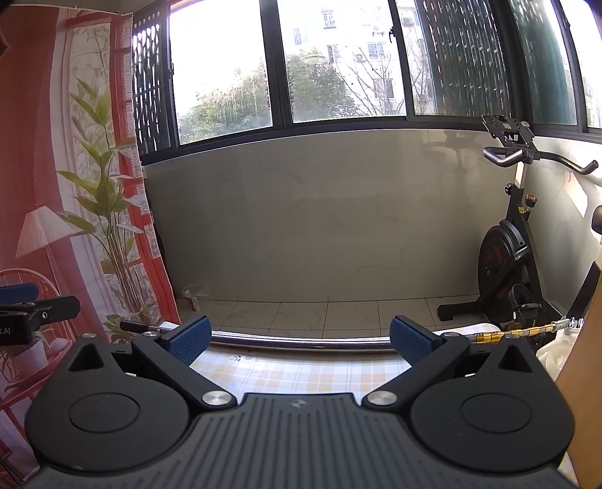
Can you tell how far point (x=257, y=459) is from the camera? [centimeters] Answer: about 3.9 centimeters
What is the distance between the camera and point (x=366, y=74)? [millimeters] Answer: about 1332 millimeters
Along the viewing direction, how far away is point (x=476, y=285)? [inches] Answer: about 57.6 inches
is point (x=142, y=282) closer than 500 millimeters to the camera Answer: no
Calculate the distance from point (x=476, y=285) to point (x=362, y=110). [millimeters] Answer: about 1244 millimeters
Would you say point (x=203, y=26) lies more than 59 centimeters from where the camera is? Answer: yes
